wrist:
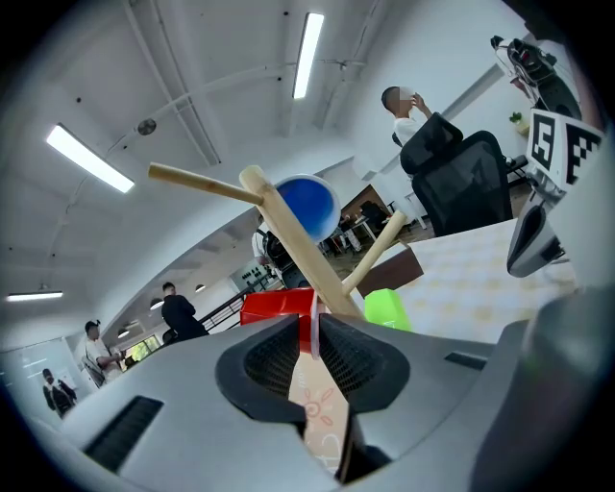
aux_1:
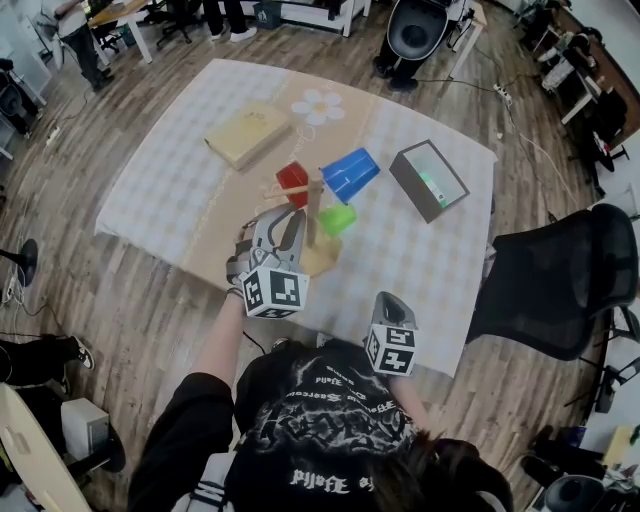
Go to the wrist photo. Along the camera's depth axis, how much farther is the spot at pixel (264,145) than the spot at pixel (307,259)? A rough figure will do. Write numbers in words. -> two hundred seventy-seven centimetres
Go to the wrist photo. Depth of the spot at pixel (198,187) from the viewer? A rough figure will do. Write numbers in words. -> seven centimetres
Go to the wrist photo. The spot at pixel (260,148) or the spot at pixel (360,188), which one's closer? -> the spot at pixel (260,148)
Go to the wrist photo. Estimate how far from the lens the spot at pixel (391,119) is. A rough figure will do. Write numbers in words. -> two hundred fourteen centimetres
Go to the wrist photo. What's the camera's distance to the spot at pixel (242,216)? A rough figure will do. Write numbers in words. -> two hundred seventy centimetres
